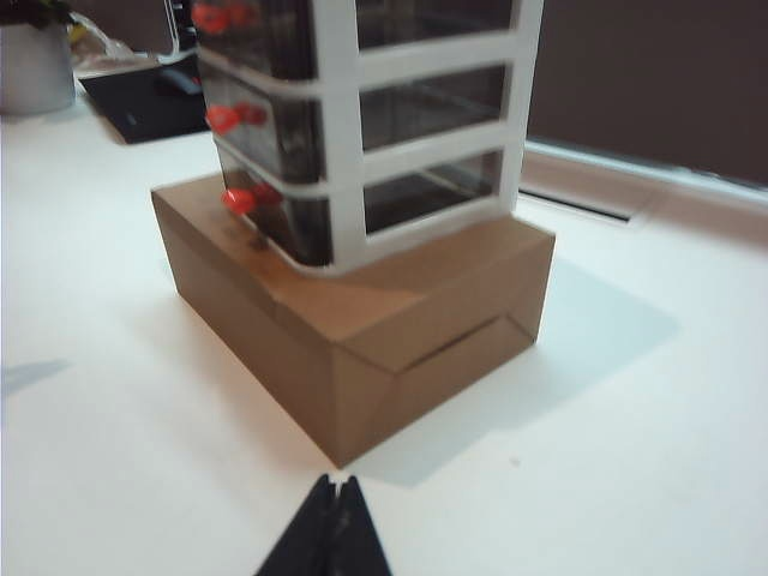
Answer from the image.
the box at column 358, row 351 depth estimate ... 11 inches
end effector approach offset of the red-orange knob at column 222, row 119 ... 9 inches
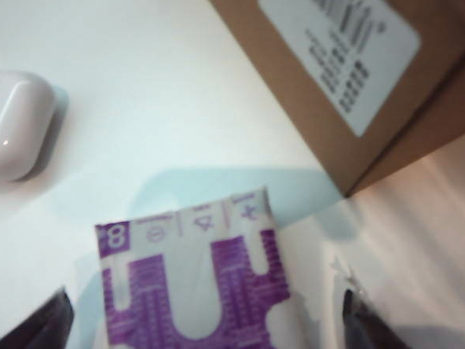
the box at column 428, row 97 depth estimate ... 3 inches
